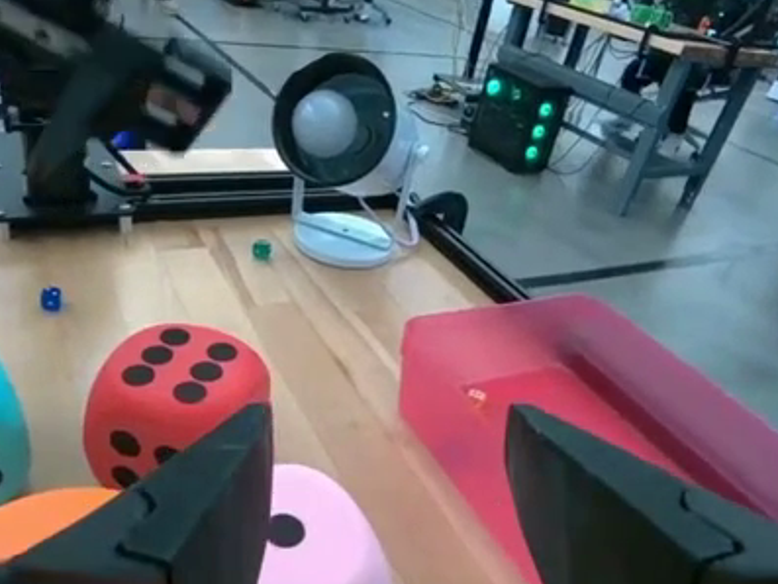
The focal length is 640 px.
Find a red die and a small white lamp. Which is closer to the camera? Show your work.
Red die: at (181, 375), depth ≈ 32.9 cm
Small white lamp: at (351, 149), depth ≈ 54.6 cm
Compare the depths: 32.9 < 54.6
Closer to the camera: red die
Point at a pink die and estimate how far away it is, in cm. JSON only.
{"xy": [326, 581], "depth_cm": 24.3}
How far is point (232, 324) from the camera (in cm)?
51.4
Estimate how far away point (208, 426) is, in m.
0.313
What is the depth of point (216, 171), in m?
0.739
